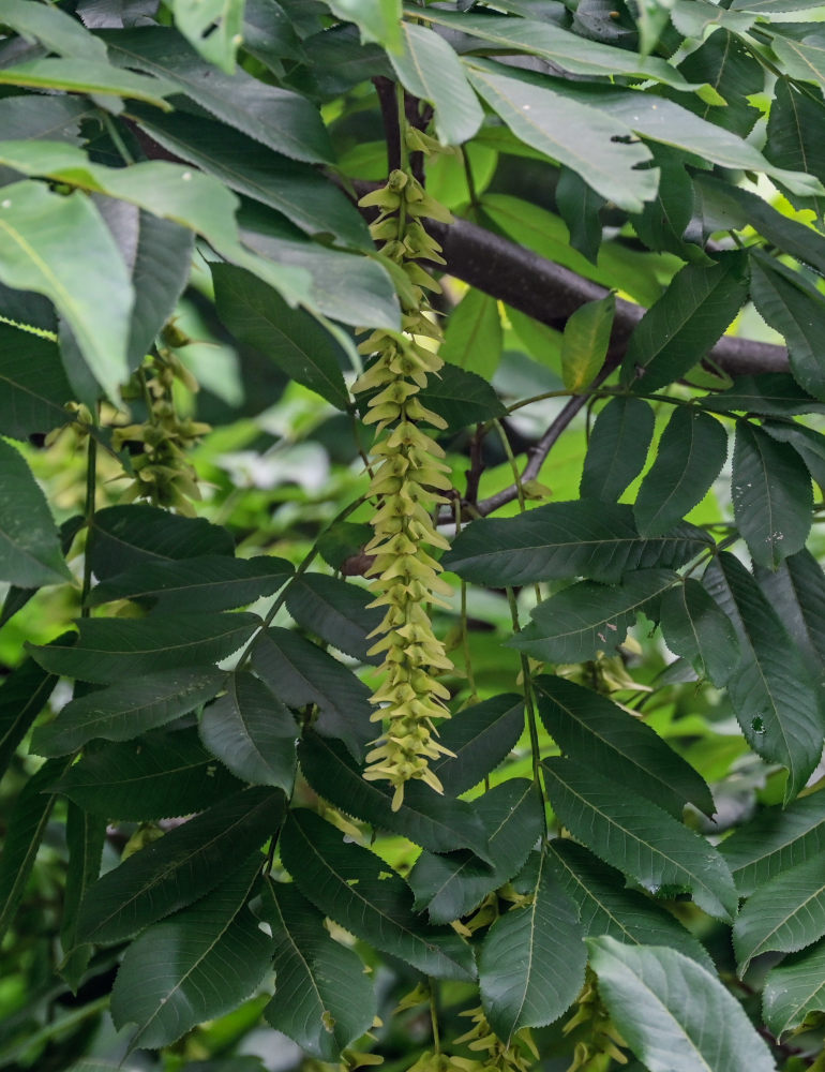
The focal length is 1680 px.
Seen from the camera, the yellow-green flower spike at (404,500) lies at a depth of 60.4 cm.
Seen from the camera, the green leaflet at (566,545) lies at a depth of 65.9 cm.
Seen from the camera, the spot at (296,283) lies at a depth of 47.4 cm.
Seen from the camera, the small stem at (528,702) lies at a depth of 67.3 cm.
Seen from the camera, the spot at (816,836) lies at a depth of 66.0 cm.
Seen from the camera, the spot at (808,248) lies at a depth of 67.3 cm.
From the lens, the spot at (151,475) is about 77.7 cm away.
